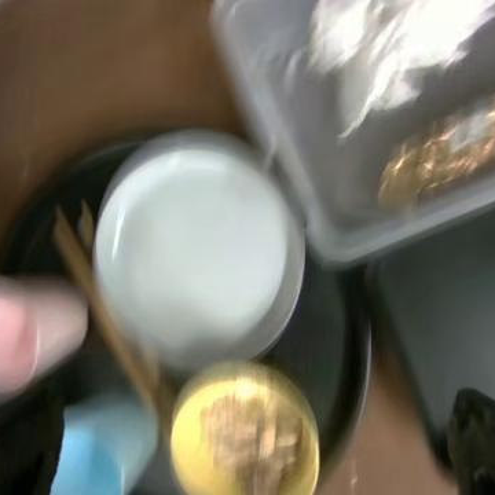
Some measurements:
### How far are the pincers' tips from the pink cup, in cm? Round it. Write numbers in words.
thirty-one centimetres

### Do we move right or left to line up with the round black tray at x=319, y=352?
right

### Checking: how far is the round black tray from my camera right now, in cm? Round it. Write numbers in words.
thirty-seven centimetres

